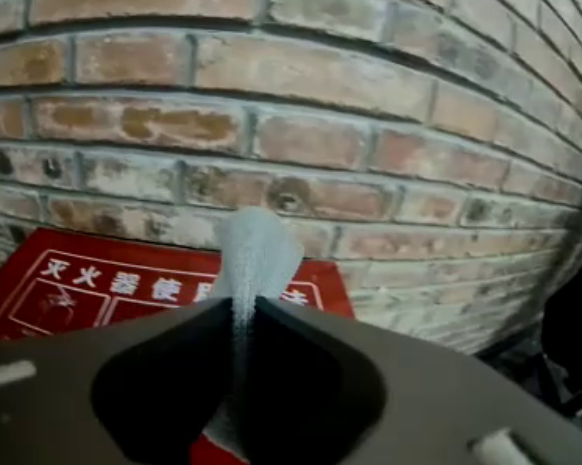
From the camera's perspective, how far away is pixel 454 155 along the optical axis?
0.26m

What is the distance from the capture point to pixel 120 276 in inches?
7.33

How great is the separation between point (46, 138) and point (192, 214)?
18.9 centimetres

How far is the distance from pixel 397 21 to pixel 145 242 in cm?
35.9

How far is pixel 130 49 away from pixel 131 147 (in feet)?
0.31

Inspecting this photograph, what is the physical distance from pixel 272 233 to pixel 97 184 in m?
0.22

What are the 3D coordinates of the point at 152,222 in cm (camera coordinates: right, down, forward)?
(-15.4, -0.7, 23.6)

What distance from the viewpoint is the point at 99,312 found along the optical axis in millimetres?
156

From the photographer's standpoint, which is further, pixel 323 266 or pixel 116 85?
pixel 323 266

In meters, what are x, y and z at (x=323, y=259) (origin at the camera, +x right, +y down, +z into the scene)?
(0.042, 0.035, 0.308)

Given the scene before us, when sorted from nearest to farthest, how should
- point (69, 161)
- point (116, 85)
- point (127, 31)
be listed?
point (127, 31), point (116, 85), point (69, 161)

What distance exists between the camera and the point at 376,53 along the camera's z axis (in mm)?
178

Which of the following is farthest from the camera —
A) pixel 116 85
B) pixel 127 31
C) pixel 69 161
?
pixel 69 161

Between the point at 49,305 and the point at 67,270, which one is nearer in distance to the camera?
the point at 49,305

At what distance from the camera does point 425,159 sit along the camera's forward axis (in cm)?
25.1

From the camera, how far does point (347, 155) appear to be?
23.1cm

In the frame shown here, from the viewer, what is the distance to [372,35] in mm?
167

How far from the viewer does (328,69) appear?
0.590ft

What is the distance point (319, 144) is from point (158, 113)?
15.7 centimetres

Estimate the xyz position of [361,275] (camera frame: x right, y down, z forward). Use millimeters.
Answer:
(99, 61, 339)

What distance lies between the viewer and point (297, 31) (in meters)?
0.16

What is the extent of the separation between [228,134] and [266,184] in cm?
6.3

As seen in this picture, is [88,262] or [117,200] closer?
[88,262]
